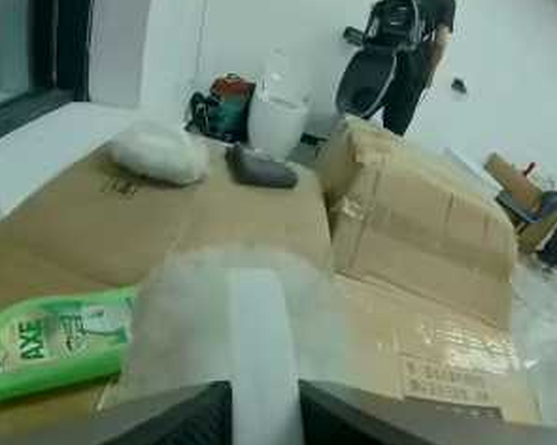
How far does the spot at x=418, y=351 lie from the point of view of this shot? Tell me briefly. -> Its depth is about 47.2 centimeters.
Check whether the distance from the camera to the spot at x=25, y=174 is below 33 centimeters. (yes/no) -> no
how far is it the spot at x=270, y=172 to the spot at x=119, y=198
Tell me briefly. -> About 29.4 centimeters apart.
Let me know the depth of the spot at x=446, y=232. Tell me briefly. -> Roughly 62.9 centimeters from the viewpoint.
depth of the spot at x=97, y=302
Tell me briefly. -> 23.1 centimeters from the camera.
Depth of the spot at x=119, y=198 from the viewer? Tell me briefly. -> I'd say 40.5 centimeters.
